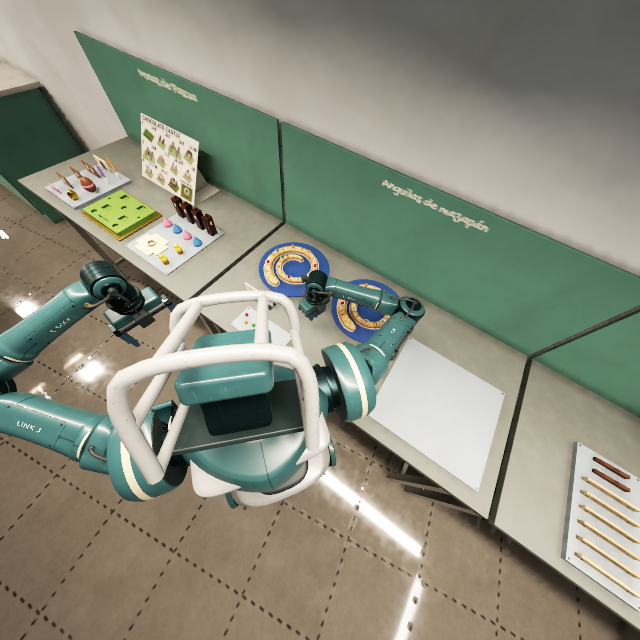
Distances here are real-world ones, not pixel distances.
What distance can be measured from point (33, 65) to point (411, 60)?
2.724 metres

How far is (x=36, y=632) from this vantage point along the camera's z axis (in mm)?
1121

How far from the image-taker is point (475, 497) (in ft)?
2.562

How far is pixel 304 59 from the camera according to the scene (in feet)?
2.522

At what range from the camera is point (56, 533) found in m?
1.288

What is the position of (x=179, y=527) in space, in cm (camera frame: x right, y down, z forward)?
(-76.2, 112.5, 133.8)

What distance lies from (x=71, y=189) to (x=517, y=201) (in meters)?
2.015

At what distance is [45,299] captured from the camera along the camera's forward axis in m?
1.941

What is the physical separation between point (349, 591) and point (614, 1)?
2161 millimetres

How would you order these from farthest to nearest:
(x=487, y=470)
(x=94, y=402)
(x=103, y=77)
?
(x=94, y=402)
(x=103, y=77)
(x=487, y=470)

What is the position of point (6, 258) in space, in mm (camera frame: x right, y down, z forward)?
(-2670, -524, 2101)

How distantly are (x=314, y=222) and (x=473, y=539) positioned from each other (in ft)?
6.463

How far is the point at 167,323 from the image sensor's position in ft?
6.310

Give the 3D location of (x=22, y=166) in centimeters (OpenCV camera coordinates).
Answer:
(-238.5, -123.1, 197.7)

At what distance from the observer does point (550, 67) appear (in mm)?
523

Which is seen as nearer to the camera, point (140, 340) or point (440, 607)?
point (440, 607)

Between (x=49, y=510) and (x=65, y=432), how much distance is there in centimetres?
156.8

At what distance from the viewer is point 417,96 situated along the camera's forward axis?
0.678m

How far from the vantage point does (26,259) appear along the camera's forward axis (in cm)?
211.2

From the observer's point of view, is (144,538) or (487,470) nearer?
(487,470)

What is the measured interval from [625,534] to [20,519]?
2.591 m

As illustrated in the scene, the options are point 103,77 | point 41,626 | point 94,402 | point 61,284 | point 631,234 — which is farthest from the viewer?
point 61,284

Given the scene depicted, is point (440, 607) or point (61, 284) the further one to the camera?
point (61, 284)
